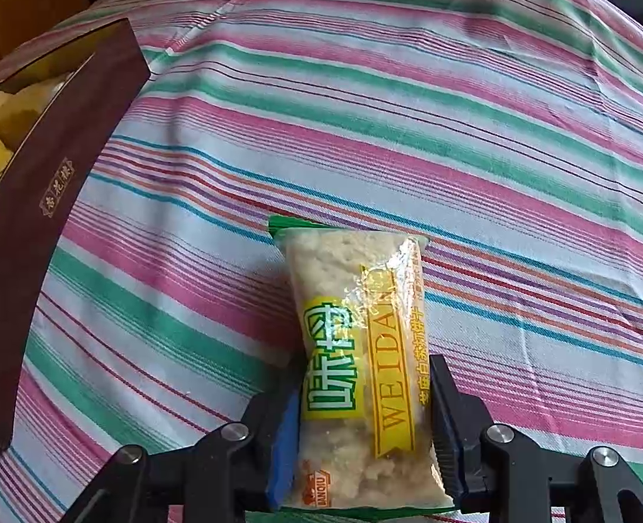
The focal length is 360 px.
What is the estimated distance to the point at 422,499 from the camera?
7.4 cm

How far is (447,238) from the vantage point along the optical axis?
143 mm

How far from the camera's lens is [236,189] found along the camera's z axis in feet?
0.53

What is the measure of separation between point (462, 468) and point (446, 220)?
10.9 centimetres

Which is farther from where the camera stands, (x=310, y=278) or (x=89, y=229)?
(x=89, y=229)

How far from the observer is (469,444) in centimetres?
6.5

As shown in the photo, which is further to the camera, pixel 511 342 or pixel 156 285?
pixel 156 285

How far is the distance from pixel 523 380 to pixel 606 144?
0.553ft

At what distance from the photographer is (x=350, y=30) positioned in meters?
0.23

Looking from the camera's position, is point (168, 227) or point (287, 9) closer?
point (168, 227)

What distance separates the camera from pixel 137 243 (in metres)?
0.15

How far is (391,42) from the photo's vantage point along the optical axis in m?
0.22

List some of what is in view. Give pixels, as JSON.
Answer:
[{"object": "clear biscuit packet", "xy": [362, 330]}]

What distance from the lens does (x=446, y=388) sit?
0.09 meters

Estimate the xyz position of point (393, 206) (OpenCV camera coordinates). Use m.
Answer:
(0.031, -0.024, 0.153)

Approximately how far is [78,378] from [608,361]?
22.3cm

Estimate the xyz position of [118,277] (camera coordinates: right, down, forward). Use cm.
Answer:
(-9.1, 0.7, 14.3)

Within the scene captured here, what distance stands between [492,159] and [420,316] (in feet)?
0.36
